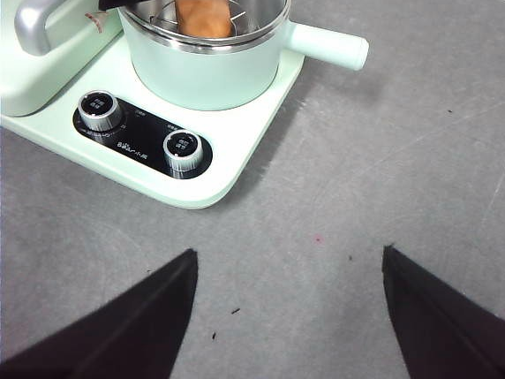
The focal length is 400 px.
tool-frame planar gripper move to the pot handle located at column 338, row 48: right 5 cm, up 4 cm
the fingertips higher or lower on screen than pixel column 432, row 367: higher
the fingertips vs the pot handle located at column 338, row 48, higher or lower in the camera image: lower
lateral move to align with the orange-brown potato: left 8 cm
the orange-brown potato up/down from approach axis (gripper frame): up 7 cm
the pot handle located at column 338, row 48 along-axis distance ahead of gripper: 29 cm
